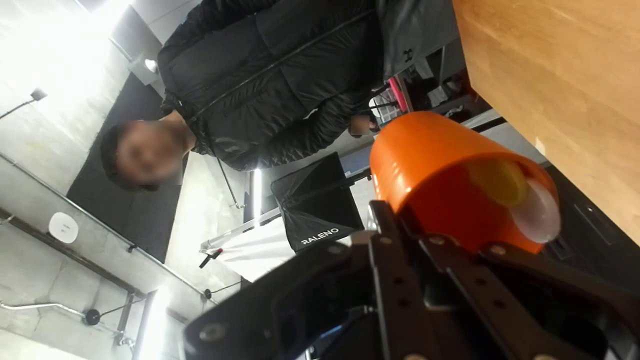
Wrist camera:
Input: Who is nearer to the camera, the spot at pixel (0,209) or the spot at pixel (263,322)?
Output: The spot at pixel (263,322) is nearer the lens.
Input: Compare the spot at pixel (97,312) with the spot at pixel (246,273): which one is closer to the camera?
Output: The spot at pixel (246,273) is nearer.
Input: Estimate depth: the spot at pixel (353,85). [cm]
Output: Roughly 107 centimeters from the viewpoint.
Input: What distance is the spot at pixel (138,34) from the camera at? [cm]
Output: About 448 centimeters.
